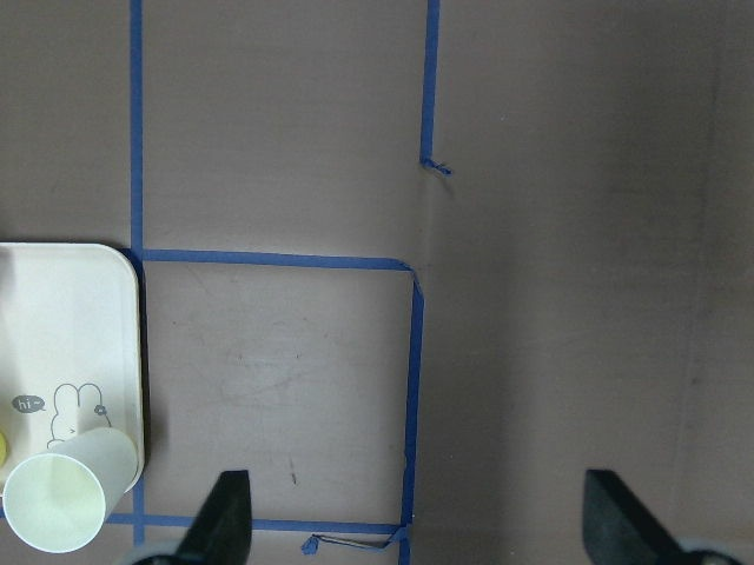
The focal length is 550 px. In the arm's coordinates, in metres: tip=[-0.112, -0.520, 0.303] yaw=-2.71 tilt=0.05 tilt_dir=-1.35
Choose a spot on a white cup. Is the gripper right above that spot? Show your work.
White cup: at (61, 493)
Where the gripper would land: (393, 327)
Gap right in the image ≈ -0.282 m
Gap up in the image ≈ -0.132 m
Image right, in the arm's axes = (cos(yaw), sin(yaw)) = (cos(-2.71), sin(-2.71)) = (-0.908, -0.418)
Image up, in the arm's axes = (-sin(yaw), cos(yaw)) = (0.418, -0.908)
Move = gap right × image right + gap up × image up = -0.282 × (-0.908, -0.418) + (-0.132) × (0.418, -0.908) = (0.201, 0.238) m
Target = tip + move = (-0.112, -0.520) + (0.201, 0.238) = (0.089, -0.282) m
Length of the move = √(0.201² + 0.238²) = 0.312 m
Lined up (within 0.02 m)? 0.312 ≥ 0.02, so no
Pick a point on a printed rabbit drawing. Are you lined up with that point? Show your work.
Printed rabbit drawing: at (79, 409)
Where the gripper would land: (393, 327)
Gap right in the image ≈ -0.278 m
Gap up in the image ≈ -0.067 m
Image right, in the arm's axes = (cos(yaw), sin(yaw)) = (cos(-2.71), sin(-2.71)) = (-0.908, -0.418)
Image up, in the arm's axes = (-sin(yaw), cos(yaw)) = (0.418, -0.908)
Move = gap right × image right + gap up × image up = -0.278 × (-0.908, -0.418) + (-0.067) × (0.418, -0.908) = (0.224, 0.177) m
Target = tip + move = (-0.112, -0.520) + (0.224, 0.177) = (0.112, -0.343) m
Length of the move = √(0.224² + 0.177²) = 0.285 m
Lined up (within 0.02 m)? 0.285 ≥ 0.02, so no
